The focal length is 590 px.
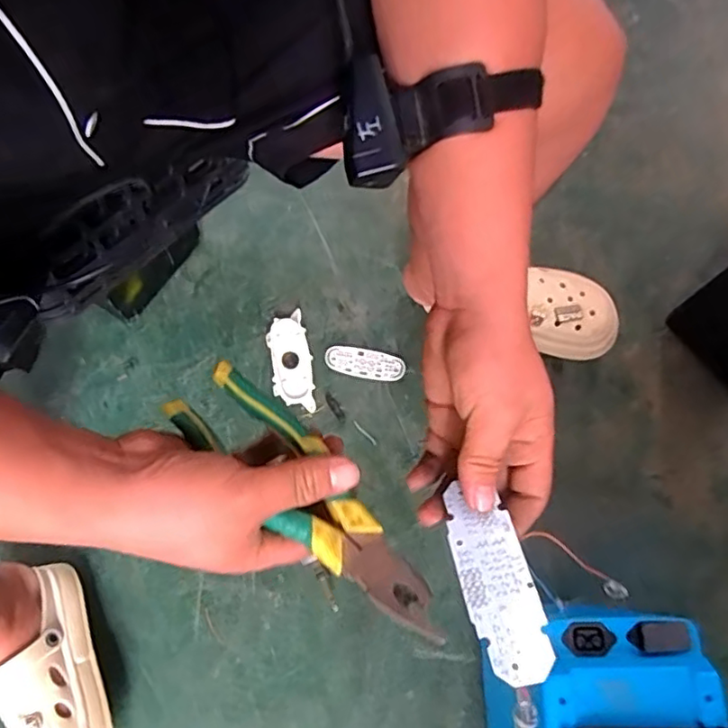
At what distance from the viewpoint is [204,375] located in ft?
2.82

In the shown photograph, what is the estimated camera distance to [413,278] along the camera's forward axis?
785 millimetres

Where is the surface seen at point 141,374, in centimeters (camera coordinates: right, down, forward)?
(-32.4, 1.5, 86.4)

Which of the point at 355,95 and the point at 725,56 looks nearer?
the point at 355,95

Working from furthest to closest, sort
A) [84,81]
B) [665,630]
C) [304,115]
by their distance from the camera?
1. [665,630]
2. [304,115]
3. [84,81]

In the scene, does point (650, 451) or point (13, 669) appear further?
point (650, 451)

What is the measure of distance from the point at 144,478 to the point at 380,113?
235 millimetres

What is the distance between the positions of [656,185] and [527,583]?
2.803 ft

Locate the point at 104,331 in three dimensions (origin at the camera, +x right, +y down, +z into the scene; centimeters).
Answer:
(-38.4, -4.9, 87.7)

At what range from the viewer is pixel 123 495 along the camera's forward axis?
0.28m

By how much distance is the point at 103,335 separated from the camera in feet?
2.87

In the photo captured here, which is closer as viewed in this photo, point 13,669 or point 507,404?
point 507,404

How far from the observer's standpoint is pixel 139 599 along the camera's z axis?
76.1 centimetres

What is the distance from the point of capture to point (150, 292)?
2.912 feet

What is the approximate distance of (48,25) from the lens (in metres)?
0.28

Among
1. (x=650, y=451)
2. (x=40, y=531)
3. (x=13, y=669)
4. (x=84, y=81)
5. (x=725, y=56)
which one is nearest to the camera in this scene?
(x=40, y=531)

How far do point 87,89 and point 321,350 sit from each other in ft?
1.88

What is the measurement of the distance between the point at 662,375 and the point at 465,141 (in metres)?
0.68

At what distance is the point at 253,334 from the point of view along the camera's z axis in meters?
0.88

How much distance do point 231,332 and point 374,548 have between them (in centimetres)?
61.2

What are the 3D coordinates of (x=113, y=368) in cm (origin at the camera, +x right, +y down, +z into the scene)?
(-36.5, 0.6, 86.7)

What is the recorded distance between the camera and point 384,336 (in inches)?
34.42

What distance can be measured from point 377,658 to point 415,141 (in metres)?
0.63
